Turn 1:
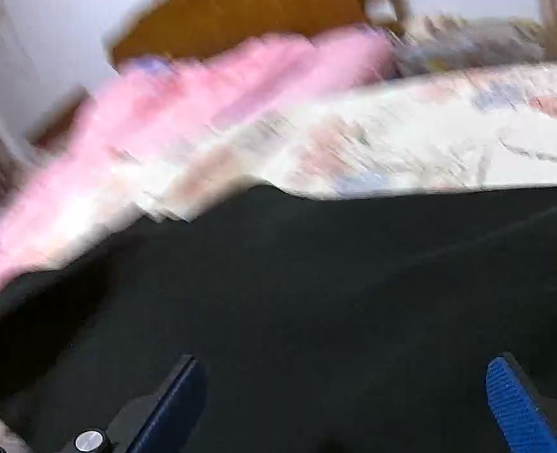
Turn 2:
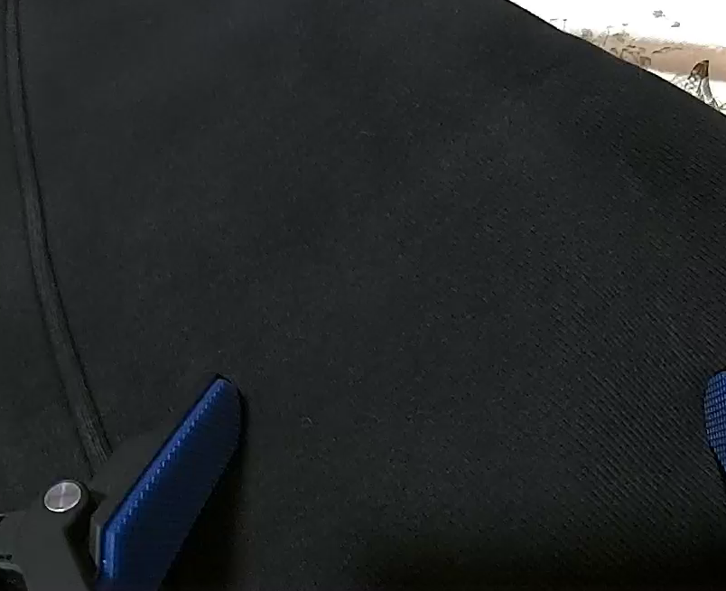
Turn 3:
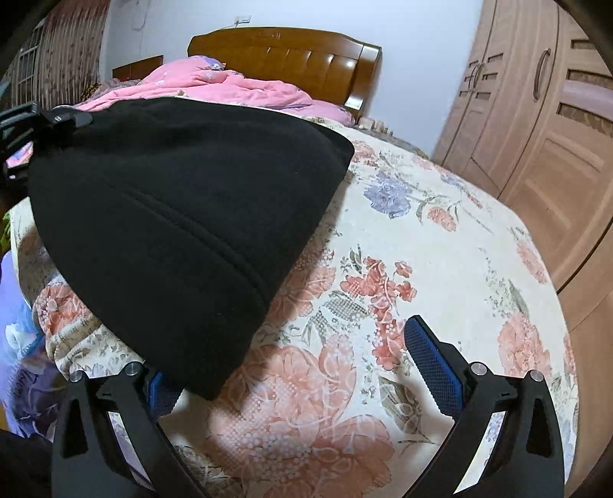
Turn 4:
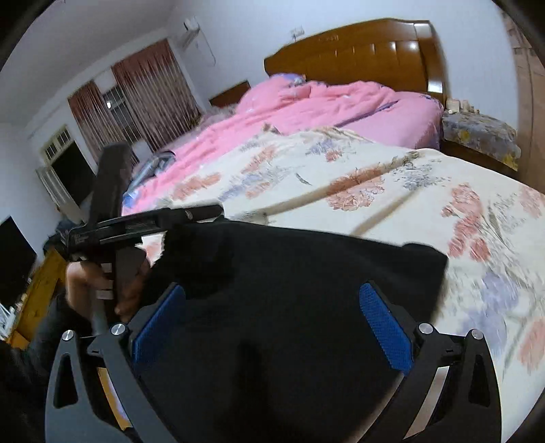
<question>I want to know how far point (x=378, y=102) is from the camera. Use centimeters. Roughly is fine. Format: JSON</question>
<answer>{"answer_cm": 87}</answer>
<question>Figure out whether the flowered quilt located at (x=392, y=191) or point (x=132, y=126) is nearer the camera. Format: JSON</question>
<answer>{"answer": "flowered quilt located at (x=392, y=191)"}</answer>
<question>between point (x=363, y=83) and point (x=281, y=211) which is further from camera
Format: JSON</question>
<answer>{"answer": "point (x=363, y=83)"}</answer>
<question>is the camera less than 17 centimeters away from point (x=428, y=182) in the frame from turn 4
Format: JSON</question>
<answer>{"answer": false}</answer>
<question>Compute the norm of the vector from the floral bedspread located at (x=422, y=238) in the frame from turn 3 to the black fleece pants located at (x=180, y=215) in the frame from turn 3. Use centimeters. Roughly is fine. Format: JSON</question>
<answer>{"answer_cm": 23}</answer>
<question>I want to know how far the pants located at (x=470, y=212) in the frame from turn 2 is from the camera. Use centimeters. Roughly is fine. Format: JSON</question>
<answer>{"answer_cm": 13}</answer>
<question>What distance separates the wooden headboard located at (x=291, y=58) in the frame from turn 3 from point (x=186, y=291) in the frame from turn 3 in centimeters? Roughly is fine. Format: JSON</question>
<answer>{"answer_cm": 192}</answer>
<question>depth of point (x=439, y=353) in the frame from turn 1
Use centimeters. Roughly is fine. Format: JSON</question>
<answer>{"answer_cm": 16}</answer>
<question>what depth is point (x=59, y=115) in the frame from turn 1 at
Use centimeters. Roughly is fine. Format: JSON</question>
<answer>{"answer_cm": 323}</answer>
